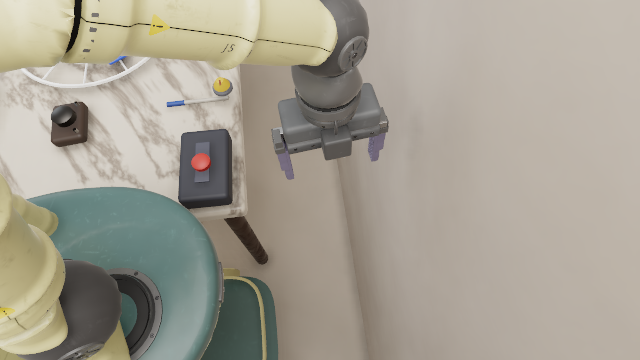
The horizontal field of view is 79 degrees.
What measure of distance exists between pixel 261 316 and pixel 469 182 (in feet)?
3.178

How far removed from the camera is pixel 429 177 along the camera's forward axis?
1.518ft

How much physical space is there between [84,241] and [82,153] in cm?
33.9

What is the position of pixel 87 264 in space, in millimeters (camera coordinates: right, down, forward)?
(-272, 99, 456)

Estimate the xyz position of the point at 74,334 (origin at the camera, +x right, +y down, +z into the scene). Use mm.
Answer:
(-257, 162, 407)

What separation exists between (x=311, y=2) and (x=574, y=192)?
0.211m

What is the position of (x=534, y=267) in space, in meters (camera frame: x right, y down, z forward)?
(0.145, 0.059, 0.264)

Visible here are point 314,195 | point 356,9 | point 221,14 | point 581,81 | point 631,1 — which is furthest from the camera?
point 314,195

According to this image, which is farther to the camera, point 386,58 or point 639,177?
point 386,58

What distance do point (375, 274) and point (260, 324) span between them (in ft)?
1.374

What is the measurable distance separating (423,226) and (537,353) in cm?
24.7

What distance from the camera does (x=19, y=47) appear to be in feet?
0.540

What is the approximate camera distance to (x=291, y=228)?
1566mm

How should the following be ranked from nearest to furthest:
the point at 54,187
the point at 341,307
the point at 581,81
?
the point at 581,81, the point at 54,187, the point at 341,307

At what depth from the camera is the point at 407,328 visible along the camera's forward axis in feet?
2.247

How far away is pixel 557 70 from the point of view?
217 mm

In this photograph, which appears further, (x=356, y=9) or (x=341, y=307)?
(x=341, y=307)

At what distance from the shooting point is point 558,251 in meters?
0.236

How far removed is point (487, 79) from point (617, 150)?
13.0 centimetres

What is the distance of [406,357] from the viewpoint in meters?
0.724

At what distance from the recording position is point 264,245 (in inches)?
60.60

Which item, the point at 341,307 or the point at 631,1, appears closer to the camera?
the point at 631,1

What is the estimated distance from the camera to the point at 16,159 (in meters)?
0.849
